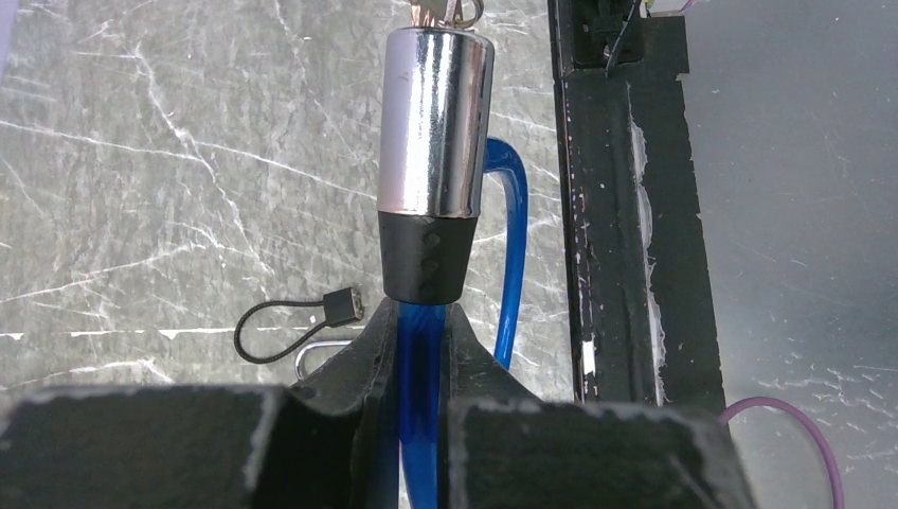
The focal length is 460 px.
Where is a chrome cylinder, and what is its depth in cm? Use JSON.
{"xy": [437, 74], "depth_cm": 9.4}
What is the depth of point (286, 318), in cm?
47.2
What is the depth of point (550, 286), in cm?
43.8
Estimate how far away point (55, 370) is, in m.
0.501
